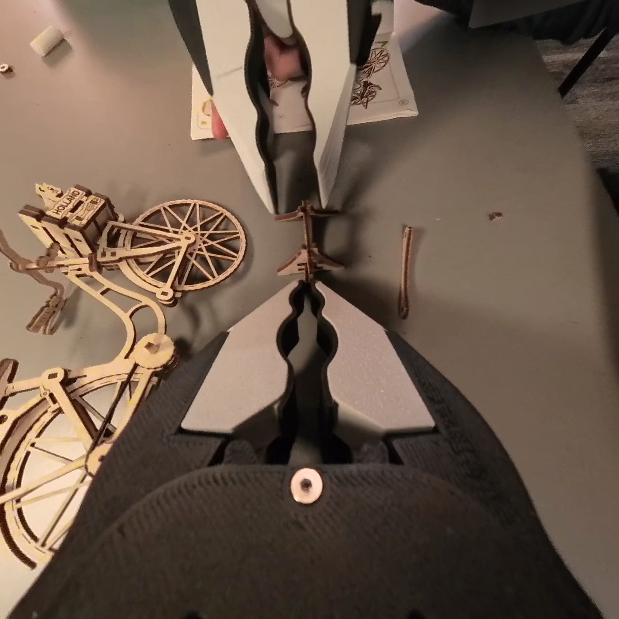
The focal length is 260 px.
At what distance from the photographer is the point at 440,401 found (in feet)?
0.23

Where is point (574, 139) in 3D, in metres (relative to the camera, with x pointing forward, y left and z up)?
(0.175, -0.179, 0.115)

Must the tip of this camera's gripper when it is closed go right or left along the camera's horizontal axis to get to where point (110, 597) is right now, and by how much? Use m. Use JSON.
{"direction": "left", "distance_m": 0.029}

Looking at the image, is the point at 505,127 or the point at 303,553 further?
the point at 505,127

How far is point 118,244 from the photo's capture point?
146 mm

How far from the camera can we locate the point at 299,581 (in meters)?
0.04

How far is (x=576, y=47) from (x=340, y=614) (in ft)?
6.56

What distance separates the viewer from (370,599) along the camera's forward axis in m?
0.04

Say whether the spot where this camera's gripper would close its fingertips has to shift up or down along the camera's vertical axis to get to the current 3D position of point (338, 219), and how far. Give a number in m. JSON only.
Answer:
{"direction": "up", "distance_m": 0.043}

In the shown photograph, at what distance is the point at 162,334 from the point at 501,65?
0.30 m

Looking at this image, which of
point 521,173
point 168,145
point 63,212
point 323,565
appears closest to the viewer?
point 323,565

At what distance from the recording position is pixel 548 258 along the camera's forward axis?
15.3 cm

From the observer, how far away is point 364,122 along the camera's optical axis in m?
0.19

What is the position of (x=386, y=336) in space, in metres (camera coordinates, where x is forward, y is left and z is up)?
(0.094, -0.028, -0.010)

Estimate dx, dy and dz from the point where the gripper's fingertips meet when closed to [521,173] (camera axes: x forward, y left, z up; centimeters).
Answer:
(1.8, -13.9, 7.4)

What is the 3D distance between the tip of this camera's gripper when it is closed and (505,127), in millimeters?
179

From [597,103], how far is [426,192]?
1582mm

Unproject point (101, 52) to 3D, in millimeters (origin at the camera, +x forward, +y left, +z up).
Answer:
(224, 180, 222)

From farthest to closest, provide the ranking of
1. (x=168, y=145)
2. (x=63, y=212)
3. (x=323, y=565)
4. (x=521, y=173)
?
(x=168, y=145), (x=521, y=173), (x=63, y=212), (x=323, y=565)

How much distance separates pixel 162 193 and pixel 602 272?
277 mm

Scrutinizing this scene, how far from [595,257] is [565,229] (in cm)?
2.2

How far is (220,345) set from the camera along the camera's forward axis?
9.0cm

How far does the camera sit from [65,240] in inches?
5.28

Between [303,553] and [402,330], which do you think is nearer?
[303,553]

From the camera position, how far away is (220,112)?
13.6 cm

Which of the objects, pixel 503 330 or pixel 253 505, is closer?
pixel 253 505

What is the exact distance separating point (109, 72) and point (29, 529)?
0.31 meters
